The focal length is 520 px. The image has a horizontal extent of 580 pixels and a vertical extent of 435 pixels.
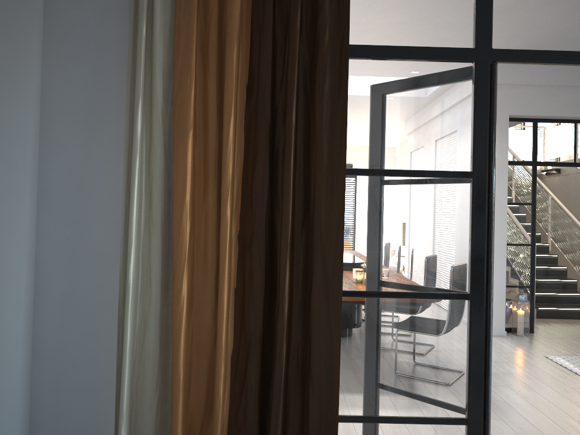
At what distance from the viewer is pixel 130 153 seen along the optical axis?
193 centimetres

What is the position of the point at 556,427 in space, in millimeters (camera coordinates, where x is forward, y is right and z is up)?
(3664, 1841, -1448)

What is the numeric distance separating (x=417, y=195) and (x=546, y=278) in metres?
7.09

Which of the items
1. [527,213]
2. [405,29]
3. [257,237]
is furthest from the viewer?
[527,213]

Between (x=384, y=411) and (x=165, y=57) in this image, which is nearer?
(x=165, y=57)

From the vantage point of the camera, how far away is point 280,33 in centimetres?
192

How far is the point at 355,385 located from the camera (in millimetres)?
2217

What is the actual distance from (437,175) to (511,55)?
597 millimetres

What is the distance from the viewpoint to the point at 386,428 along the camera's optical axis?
2.22 metres

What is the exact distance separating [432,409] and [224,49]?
1.68 meters

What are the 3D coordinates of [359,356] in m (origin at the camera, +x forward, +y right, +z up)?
(2.22, 0.29, -0.58)

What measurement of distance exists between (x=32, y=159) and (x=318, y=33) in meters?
1.14

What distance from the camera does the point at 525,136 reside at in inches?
260

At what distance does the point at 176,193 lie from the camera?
187 cm

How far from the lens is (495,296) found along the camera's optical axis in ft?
21.1

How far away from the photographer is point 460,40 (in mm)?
2208

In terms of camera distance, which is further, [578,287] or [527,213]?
[578,287]

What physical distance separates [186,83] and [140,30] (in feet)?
0.85

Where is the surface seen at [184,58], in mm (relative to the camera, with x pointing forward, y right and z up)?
(1885, -383, 578)

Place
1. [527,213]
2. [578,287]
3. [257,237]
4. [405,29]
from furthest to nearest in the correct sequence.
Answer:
1. [578,287]
2. [527,213]
3. [405,29]
4. [257,237]

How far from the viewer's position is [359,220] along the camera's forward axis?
2.21 m

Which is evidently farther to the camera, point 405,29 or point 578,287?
point 578,287

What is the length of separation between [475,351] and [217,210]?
1236 millimetres
